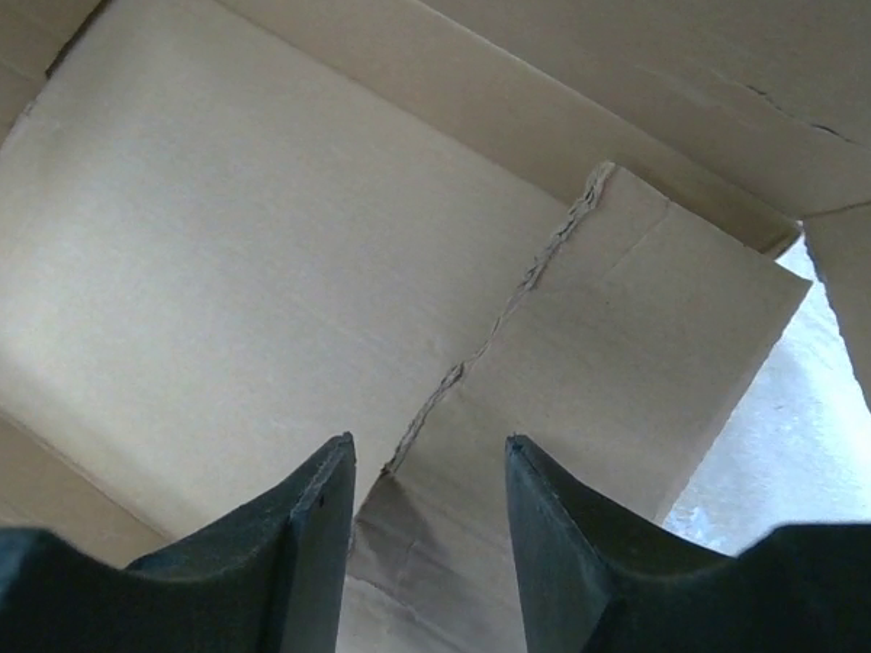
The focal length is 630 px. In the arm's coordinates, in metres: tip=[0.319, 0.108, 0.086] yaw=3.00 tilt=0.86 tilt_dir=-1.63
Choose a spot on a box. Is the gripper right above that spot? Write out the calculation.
Box: pixel (248, 215)
Where the gripper would land: (432, 430)
Gap right in the image ≈ -0.075 m
Gap up in the image ≈ 0.068 m
Image right, in the arm's axes = (cos(yaw), sin(yaw)) = (cos(3.00), sin(3.00)) = (-0.990, 0.141)
Image up, in the arm's axes = (-sin(yaw), cos(yaw)) = (-0.141, -0.990)
Move = gap right * image right + gap up * image up = -0.075 * (-0.990, 0.141) + 0.068 * (-0.141, -0.990) = (0.065, -0.078) m
Goal = tip + move = (0.319, 0.108) + (0.065, -0.078) = (0.384, 0.030) m
Length of the move = sqrt(0.065^2 + (-0.078)^2) = 0.102 m
Lined up (within 0.02 m)? 0.102 >= 0.02, so no
